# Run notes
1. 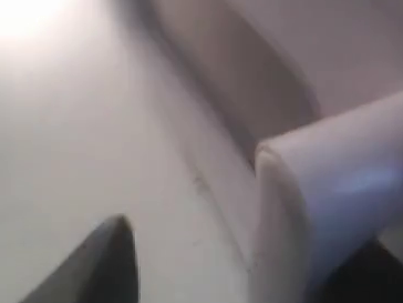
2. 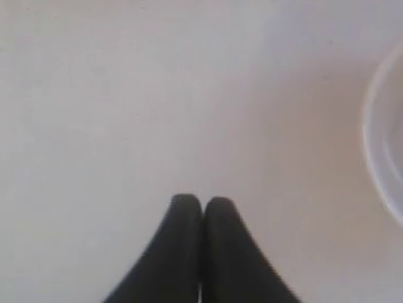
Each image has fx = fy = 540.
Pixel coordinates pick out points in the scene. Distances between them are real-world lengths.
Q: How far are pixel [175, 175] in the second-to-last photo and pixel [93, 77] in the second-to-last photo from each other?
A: The distance is about 121 millimetres.
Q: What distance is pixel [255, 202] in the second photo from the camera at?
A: Approximately 305 millimetres.
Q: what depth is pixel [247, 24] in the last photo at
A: I'd say 316 millimetres.
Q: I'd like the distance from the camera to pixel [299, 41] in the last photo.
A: Somewhere near 314 millimetres.
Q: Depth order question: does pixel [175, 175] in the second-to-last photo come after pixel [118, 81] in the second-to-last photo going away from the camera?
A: no
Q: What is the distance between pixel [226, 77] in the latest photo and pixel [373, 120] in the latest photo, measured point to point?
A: It's about 86 millimetres.
